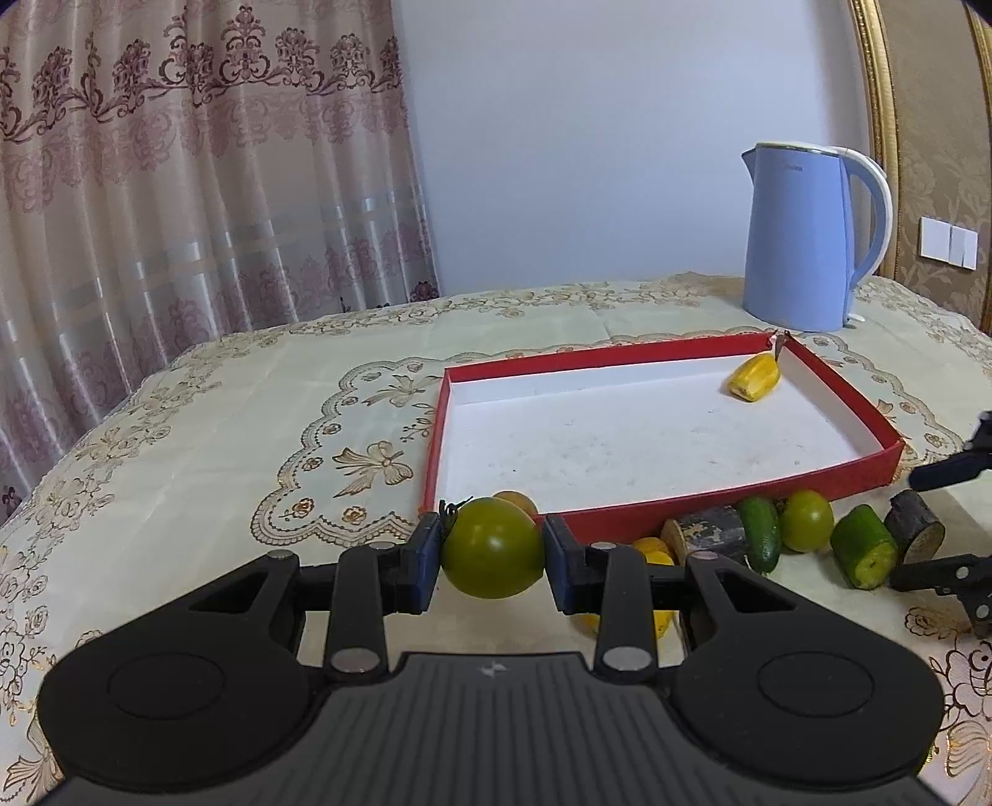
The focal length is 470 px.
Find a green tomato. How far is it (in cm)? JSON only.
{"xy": [494, 549], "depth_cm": 12.7}
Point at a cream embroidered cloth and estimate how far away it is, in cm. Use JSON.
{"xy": [291, 434], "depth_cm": 39.4}
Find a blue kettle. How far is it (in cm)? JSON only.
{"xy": [800, 273], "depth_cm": 44.8}
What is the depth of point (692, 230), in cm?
112.5
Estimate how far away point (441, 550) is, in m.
0.133
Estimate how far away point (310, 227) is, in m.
1.012
